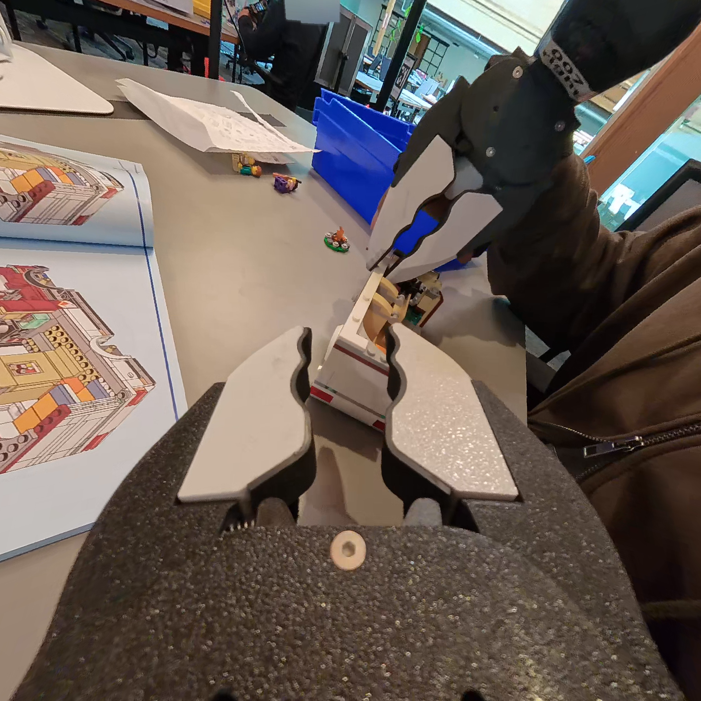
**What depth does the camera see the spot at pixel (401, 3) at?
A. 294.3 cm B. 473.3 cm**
B.

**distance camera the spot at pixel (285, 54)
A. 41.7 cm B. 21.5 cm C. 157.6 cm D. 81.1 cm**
C.

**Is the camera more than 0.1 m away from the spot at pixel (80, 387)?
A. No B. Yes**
B.

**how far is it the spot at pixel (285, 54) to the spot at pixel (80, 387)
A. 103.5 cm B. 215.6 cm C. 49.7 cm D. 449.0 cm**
B.

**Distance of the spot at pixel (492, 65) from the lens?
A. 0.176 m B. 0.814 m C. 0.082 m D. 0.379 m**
A.

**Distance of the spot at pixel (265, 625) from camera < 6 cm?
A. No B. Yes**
B.

